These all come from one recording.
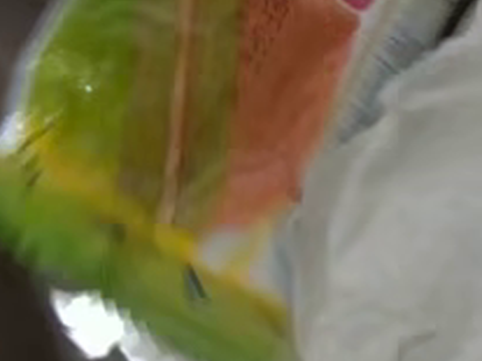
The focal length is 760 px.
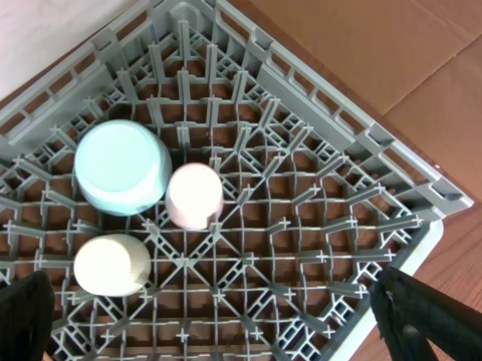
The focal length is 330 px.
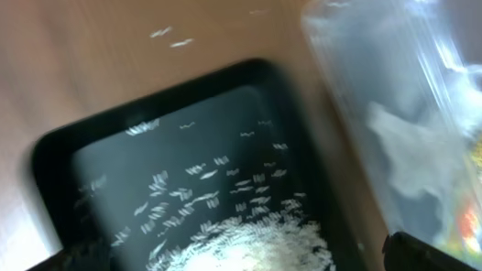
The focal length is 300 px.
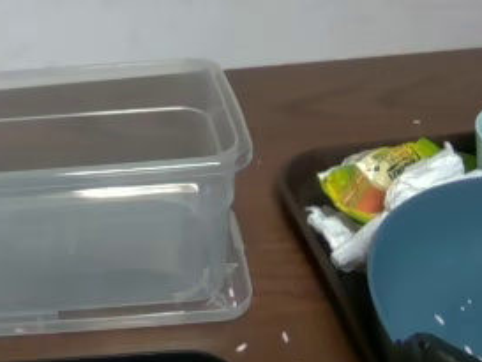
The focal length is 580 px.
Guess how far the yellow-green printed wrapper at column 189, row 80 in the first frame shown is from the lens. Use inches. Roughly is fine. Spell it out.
five inches
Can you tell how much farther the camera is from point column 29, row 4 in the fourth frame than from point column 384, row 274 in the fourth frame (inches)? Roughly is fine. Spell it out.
nine inches
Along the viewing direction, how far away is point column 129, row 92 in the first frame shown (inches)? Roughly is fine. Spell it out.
five inches
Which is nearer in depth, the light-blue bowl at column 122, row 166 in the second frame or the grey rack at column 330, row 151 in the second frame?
the light-blue bowl
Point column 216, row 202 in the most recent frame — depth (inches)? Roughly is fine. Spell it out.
eleven inches
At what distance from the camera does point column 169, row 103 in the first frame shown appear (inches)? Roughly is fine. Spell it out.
five inches
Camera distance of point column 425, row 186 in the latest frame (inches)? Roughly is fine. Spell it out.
fifteen inches
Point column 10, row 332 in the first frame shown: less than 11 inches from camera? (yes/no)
yes
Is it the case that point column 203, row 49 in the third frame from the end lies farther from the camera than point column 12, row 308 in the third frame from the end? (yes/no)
yes
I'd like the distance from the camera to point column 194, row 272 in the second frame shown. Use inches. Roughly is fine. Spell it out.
sixteen inches
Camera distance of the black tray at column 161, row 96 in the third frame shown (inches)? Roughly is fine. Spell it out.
ten inches
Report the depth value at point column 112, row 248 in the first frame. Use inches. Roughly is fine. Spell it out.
five inches
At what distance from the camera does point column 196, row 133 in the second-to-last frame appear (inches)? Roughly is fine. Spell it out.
ten inches
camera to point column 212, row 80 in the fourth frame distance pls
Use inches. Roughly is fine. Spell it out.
thirteen inches
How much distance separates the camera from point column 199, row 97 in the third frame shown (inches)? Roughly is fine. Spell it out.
ten inches
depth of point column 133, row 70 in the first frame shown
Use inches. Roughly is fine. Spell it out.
five inches
